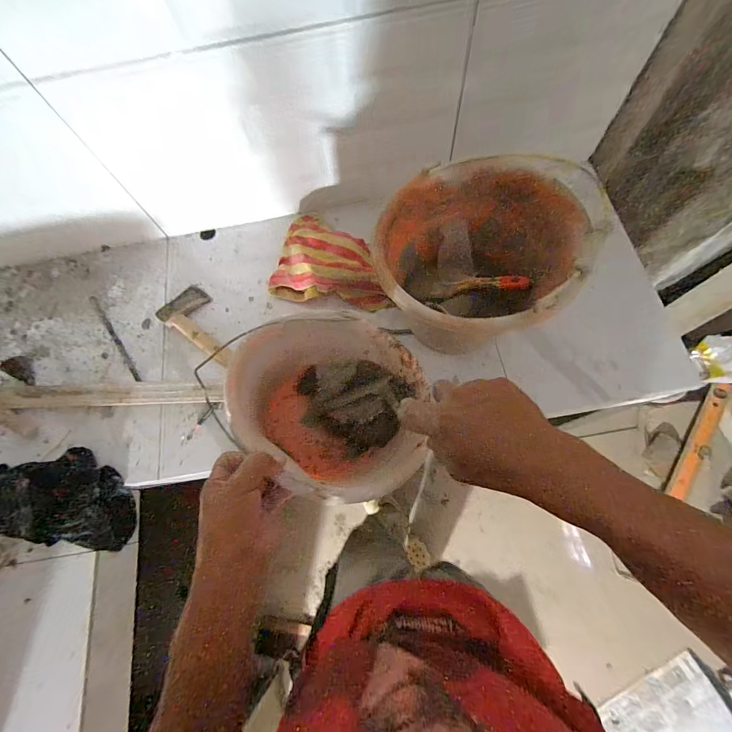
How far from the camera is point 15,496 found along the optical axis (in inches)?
22.12

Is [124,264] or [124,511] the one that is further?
[124,264]

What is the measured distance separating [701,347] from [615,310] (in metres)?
1.061

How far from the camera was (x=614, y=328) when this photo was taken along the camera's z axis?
0.637m

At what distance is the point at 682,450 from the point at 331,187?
1.493m

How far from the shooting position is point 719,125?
72.5 cm

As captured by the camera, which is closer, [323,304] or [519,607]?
[323,304]

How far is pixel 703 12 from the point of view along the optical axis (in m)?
0.516

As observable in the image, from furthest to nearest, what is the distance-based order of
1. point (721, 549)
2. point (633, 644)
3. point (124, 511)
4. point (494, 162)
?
point (633, 644)
point (124, 511)
point (494, 162)
point (721, 549)

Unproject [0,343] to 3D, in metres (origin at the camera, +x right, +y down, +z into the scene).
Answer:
(-0.735, -0.045, 0.699)

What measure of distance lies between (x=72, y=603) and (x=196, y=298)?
52.4cm

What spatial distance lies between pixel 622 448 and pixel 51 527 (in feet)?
5.718

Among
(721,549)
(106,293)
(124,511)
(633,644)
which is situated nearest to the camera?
(721,549)

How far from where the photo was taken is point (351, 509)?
133.9 centimetres

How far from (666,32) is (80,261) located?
44.27 inches

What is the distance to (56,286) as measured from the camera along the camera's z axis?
2.388ft

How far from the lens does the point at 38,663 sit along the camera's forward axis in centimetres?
49.5

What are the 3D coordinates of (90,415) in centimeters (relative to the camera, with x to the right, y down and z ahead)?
(-49.1, 8.9, 62.0)

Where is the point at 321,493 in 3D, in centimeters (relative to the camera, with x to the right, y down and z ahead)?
(-4.6, 13.2, 35.9)

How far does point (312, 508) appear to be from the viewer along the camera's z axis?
132.5cm

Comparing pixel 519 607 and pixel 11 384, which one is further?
pixel 519 607

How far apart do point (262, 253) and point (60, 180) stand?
71.9 centimetres

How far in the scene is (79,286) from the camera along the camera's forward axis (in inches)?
28.53
